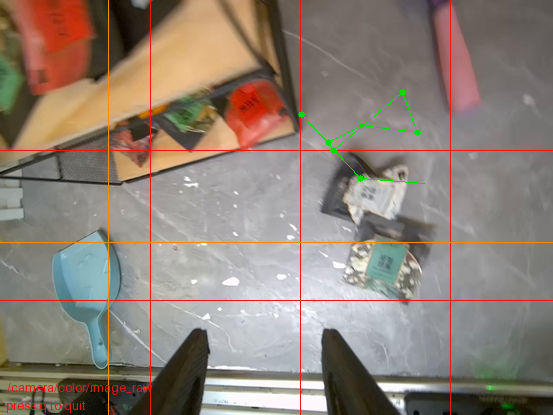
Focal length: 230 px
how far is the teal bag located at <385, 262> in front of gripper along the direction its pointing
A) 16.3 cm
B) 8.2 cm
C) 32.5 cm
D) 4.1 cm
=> A)
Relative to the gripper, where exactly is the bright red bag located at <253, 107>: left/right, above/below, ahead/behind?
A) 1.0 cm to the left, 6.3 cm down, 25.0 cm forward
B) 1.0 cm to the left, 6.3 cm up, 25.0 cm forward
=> B)
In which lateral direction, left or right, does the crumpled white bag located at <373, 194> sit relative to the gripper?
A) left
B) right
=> B)
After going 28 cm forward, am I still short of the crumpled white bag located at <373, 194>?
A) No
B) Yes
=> A)
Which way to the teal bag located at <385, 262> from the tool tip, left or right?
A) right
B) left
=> A)
